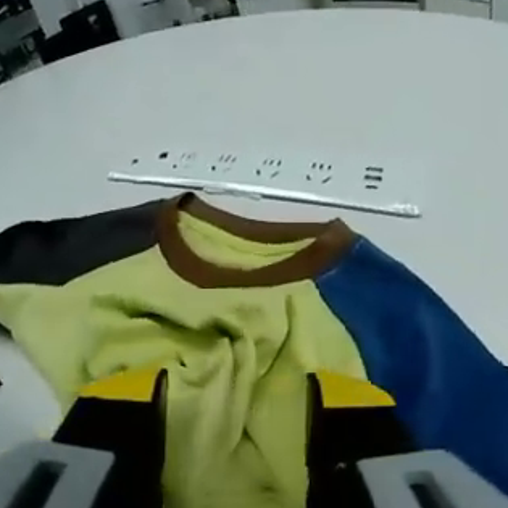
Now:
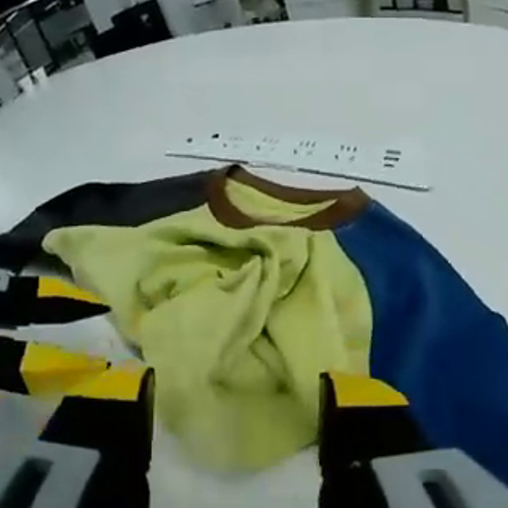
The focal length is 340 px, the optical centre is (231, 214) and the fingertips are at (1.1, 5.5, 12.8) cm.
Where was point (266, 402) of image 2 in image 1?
out of view
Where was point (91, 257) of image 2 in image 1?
[28, 321]
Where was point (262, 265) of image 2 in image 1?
[233, 352]
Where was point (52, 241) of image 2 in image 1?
out of view
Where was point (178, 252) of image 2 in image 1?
[128, 328]
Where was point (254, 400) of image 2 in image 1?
out of view
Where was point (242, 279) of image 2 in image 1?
[212, 374]
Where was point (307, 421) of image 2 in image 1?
out of view
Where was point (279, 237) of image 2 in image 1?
[250, 312]
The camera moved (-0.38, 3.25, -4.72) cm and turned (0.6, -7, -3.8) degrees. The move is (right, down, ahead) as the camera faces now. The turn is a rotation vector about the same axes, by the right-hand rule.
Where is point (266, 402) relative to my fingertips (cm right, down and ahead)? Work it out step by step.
Same point in image 1: out of view, so can't triangulate
Estimated depth ≈ 15.5 cm
Right of the camera ≈ 1.8 cm
Down from the camera ≈ 9.7 cm
From the fingertips = (right, down, depth) − fingertips = (1.8, 9.7, 15.5) − (1.1, 5.5, 12.8) = (0.7, 4.2, 2.7) cm
Between the fingers? no
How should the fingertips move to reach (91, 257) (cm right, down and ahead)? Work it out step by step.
Same point in image 1: (28, 321)
Lens distortion: too large to triangulate
Estimated depth ≈ 25.6 cm
Right of the camera ≈ -11.3 cm
Down from the camera ≈ 3.5 cm
From the fingertips = (right, down, depth) − fingertips = (-11.3, 3.5, 25.6) − (1.1, 5.5, 12.8) = (-12.4, -2.0, 12.8) cm
Between the fingers? no
